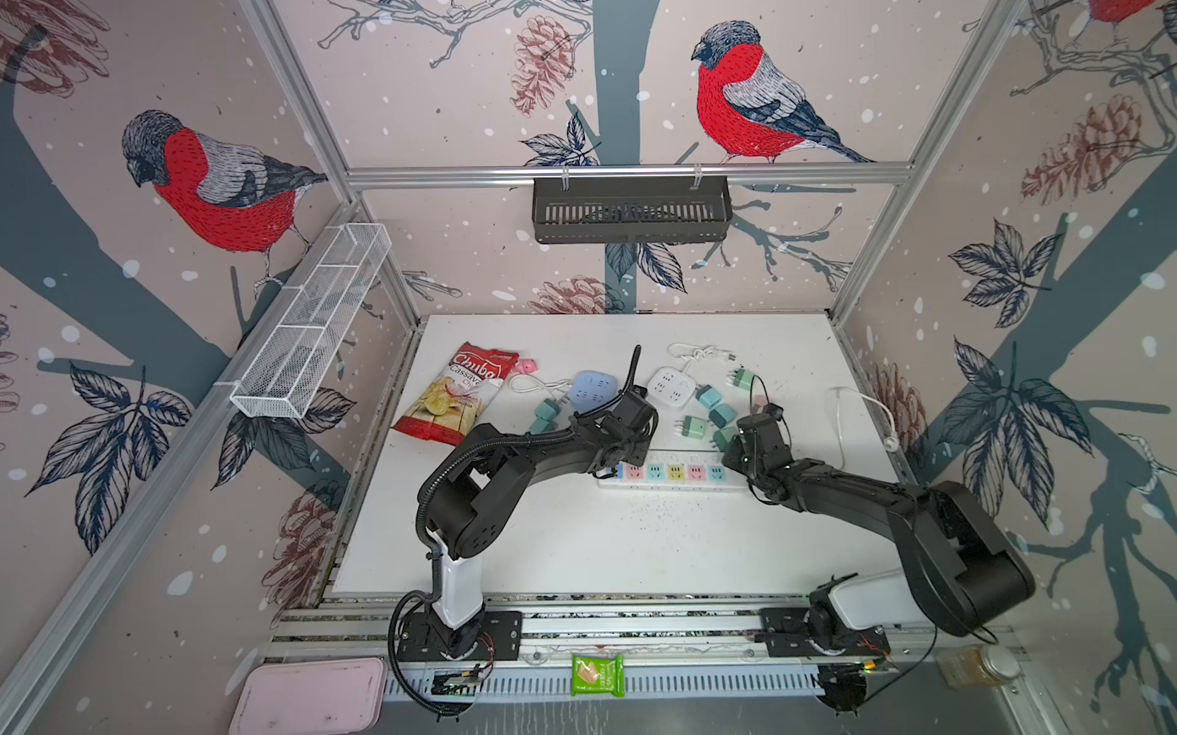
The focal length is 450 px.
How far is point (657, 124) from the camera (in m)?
0.898
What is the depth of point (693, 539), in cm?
85.4
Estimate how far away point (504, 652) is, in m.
0.731
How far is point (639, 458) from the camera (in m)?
0.854
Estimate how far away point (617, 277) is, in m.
1.197
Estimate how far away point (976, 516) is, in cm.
46.4
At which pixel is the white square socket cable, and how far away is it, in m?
(692, 353), 1.129 m
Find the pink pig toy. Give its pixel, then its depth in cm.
(526, 366), 110.2 cm
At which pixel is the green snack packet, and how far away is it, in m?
(588, 675), 0.702 m
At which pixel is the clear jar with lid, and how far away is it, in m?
(968, 666), 0.654 m
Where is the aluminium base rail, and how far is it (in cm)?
(718, 646), 74.1 cm
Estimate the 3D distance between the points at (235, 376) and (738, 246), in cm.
104.1
